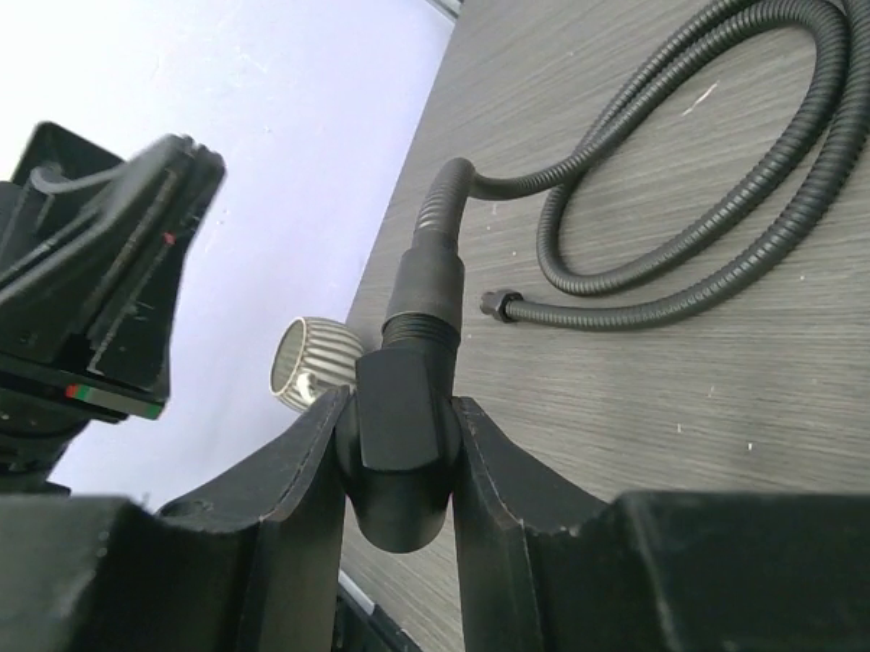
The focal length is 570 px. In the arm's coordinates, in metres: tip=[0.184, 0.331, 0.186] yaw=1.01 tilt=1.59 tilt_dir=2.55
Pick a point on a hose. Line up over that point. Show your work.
Hose: at (836, 106)
Spot straight below the gripper: (760, 552)
Offset right in the image ≈ 0.115 m
Offset up in the image ≈ 0.164 m
Image right, in the arm's axes = (cos(yaw), sin(yaw)) = (cos(1.01), sin(1.01)) = (0.532, 0.847)
Image up, in the arm's axes = (-sin(yaw), cos(yaw)) = (-0.847, 0.532)
Move = offset right × image right + offset up × image up = 0.115 × (0.532, 0.847) + 0.164 × (-0.847, 0.532) = (-0.078, 0.185) m
Target = tip + move = (0.184, 0.331) + (-0.078, 0.185) = (0.106, 0.516) m
Length of the move = √((-0.078)² + 0.185²) = 0.201 m
Lined up before the move (within 0.02 m)? 0.201 ≥ 0.02, so no
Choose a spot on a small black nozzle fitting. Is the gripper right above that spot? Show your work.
Small black nozzle fitting: at (496, 301)
Spot straight below the gripper: (760, 552)
Offset right in the image ≈ -0.090 m
Offset up in the image ≈ 0.202 m
Image right, in the arm's axes = (cos(yaw), sin(yaw)) = (cos(1.01), sin(1.01)) = (0.532, 0.847)
Image up, in the arm's axes = (-sin(yaw), cos(yaw)) = (-0.847, 0.532)
Move = offset right × image right + offset up × image up = -0.090 × (0.532, 0.847) + 0.202 × (-0.847, 0.532) = (-0.219, 0.031) m
Target = tip + move = (0.184, 0.331) + (-0.219, 0.031) = (-0.035, 0.362) m
Length of the move = √((-0.219)² + 0.031²) = 0.221 m
Lined up (within 0.02 m)? 0.221 ≥ 0.02, so no
